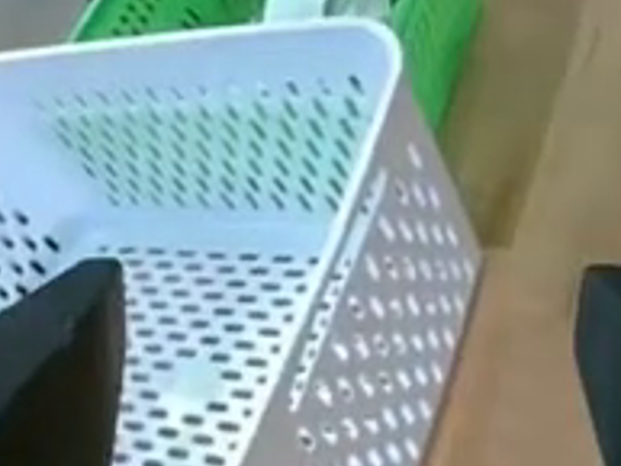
[request] From the camera's viewpoint, is the point at (17, 371) closer in than the point at (526, 133)?
[reply] yes
[request] Find the distance between the point at (165, 329) and the camera.
[reply] 35.9 cm
[request] Looking at this photo, what's the depth of the point at (104, 30)?
[reply] 40.7 cm
